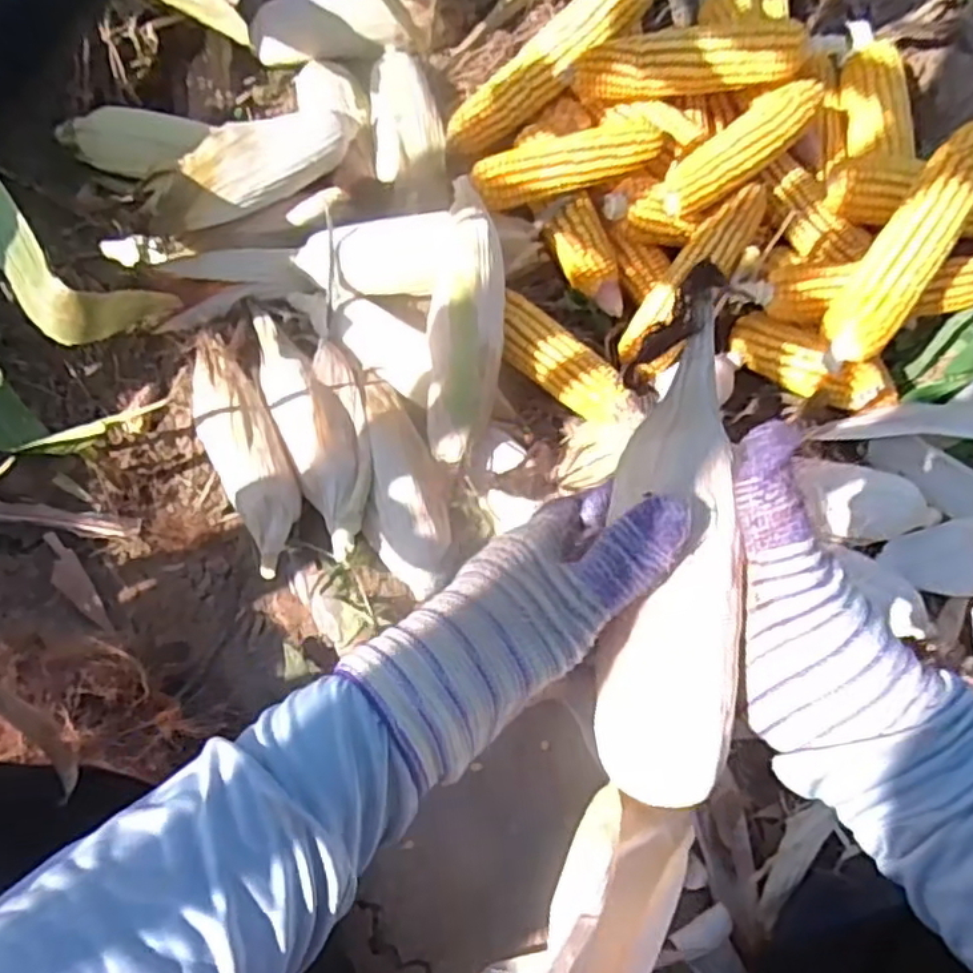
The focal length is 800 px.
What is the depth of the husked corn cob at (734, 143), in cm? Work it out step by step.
Edge pixels: (666, 210), (822, 81)
Physical size ≈ 17.5 cm
Size in the image = √((822 − 666)² + (210 − 81)²) = 202 px
Depth = focal length × physical size ÷ size in the image = 800 × 17.5 ÷ 202 = 69.3 cm
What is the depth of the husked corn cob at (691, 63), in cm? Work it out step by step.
Edge pixels: (572, 73), (811, 49)
Physical size ≈ 21.5 cm
Size in the image = √((811 − 572)² + (73 − 49)²) = 240 px
Depth = focal length × physical size ÷ size in the image = 800 × 21.5 ÷ 240 = 71.7 cm
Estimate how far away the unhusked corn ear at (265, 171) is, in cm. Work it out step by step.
Edge pixels: (149, 211), (355, 121)
Physical size ≈ 20.9 cm
Size in the image = √((355 − 149)² + (211 − 121)²) = 225 px
Depth = focal length × physical size ÷ size in the image = 800 × 20.9 ÷ 225 = 74.3 cm
